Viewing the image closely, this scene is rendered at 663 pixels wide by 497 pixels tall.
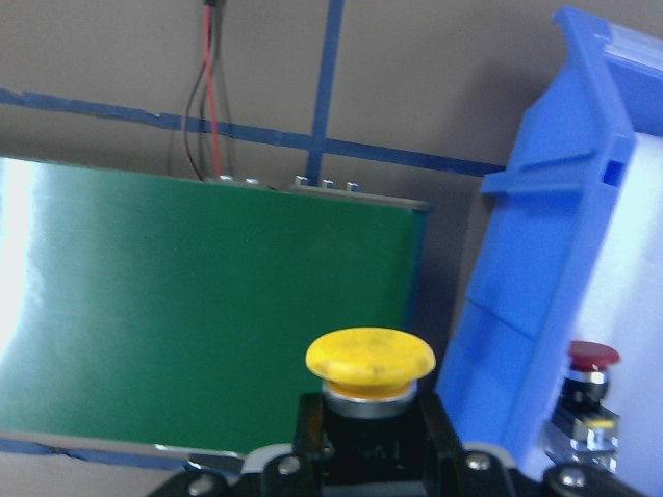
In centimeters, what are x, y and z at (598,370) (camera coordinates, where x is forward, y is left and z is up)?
(29.2, -16.2, -7.4)

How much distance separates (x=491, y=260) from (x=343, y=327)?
0.110m

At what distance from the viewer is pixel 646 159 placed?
31.4 cm

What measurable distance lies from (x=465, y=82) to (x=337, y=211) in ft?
0.483

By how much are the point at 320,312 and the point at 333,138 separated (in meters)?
0.127

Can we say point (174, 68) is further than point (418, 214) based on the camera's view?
Yes

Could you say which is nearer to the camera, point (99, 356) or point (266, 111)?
point (99, 356)

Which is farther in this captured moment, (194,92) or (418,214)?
(194,92)

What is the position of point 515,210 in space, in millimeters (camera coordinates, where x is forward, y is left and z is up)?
(291, -111, 23)

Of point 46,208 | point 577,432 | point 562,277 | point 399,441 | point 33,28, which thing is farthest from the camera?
point 33,28

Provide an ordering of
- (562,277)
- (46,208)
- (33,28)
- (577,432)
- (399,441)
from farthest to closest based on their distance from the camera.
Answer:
1. (33,28)
2. (577,432)
3. (46,208)
4. (562,277)
5. (399,441)

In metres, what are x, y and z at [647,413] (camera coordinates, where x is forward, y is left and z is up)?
(0.332, -0.219, -0.114)

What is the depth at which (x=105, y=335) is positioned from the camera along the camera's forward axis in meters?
0.264

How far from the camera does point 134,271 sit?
262 mm

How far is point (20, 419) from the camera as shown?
10.35 inches

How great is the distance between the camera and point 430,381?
349 mm

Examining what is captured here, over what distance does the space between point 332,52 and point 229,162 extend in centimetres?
10.1

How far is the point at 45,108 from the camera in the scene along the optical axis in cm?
31.8

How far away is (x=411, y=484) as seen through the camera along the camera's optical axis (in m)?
0.130

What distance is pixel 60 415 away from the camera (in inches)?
10.41

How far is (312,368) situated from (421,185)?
213mm

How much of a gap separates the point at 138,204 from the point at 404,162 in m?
0.174

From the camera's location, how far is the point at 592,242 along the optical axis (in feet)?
0.670
